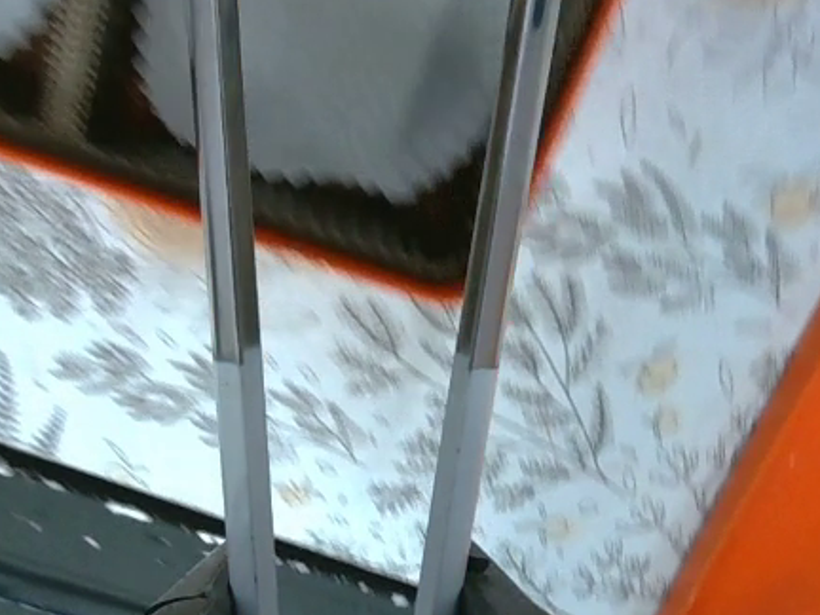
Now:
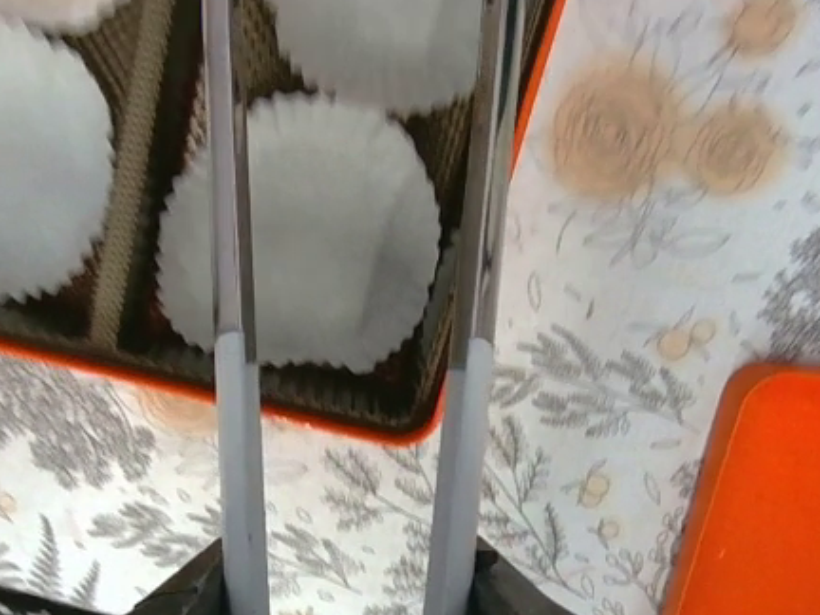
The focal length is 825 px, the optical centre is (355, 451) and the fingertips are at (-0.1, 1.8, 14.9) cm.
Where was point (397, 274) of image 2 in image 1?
[457, 68]
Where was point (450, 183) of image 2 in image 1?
out of view
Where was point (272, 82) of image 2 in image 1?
out of view
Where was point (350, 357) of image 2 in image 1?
[385, 179]
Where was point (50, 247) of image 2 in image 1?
out of view
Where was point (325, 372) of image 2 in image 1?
[352, 199]
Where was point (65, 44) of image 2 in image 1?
out of view
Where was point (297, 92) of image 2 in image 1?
out of view
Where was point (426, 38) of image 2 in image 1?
out of view
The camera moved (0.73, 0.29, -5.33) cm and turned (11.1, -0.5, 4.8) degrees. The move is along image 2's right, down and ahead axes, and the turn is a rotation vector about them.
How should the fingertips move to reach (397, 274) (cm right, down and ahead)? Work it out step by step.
Same point in image 1: (457, 68)
Lens distortion: small
With the camera's turn undone = (457, 68) rotated by (-11.1, 0.5, -4.8) degrees = (433, 241)
Parallax in x = 433 - 397 = 36 px
Pixels from centre = 433 - 355 = 78 px
Depth = (focal length * move right - pixels from centre * move ahead) / parallax = (825 * 0.73 - 78 * (-5.33)) / 36 = (602.25 - (-415.74)) / 36 = 1017.99 / 36 = 28.3 cm
Right of the camera = (x - centre x) * depth / focal length = (397 - 355) * 28.3 / 825 = 1.4 cm
Down from the camera = (y - centre y) * depth / focal length = (274 - 451) * 28.3 / 825 = -6.1 cm
From the fingertips = (right, down, depth) - fingertips = (1.4, -6.1, 28.3) - (-0.1, 1.8, 14.9) = (1.5, -7.9, 13.4) cm
If I closed now, would that point be between the fingertips? no
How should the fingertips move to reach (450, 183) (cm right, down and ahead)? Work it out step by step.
Same point in image 1: out of view, so can't triangulate
Depth by eye: about 26.5 cm
Right of the camera = (x - centre x) * depth / focal length = (450 - 355) * 26.5 / 825 = 3.1 cm
Down from the camera = (y - centre y) * depth / focal length = (183 - 451) * 26.5 / 825 = -8.6 cm
From the fingertips = (right, down, depth) - fingertips = (3.1, -8.6, 26.5) - (-0.1, 1.8, 14.9) = (3.2, -10.4, 11.6) cm
If I closed now, would that point be between the fingertips? no
